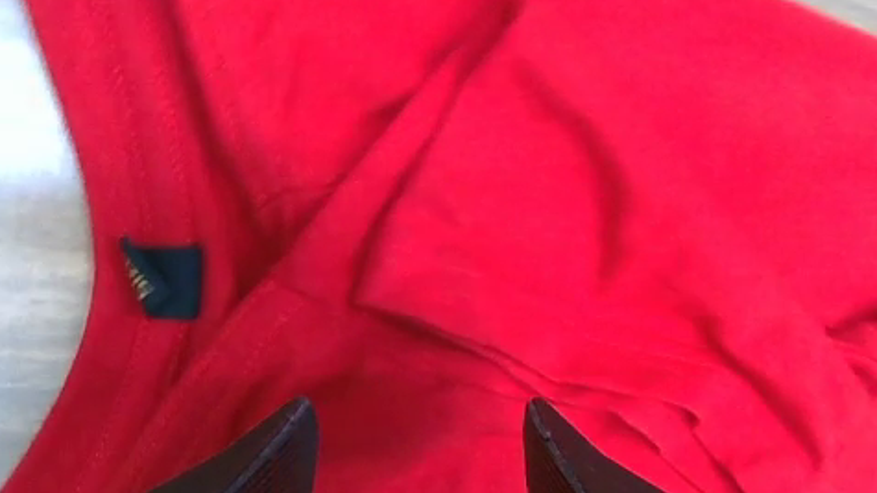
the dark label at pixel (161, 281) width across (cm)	1.4
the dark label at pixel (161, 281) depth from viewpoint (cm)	15.6
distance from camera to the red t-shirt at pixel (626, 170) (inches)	7.4
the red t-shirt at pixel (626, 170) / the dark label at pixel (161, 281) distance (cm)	11.7
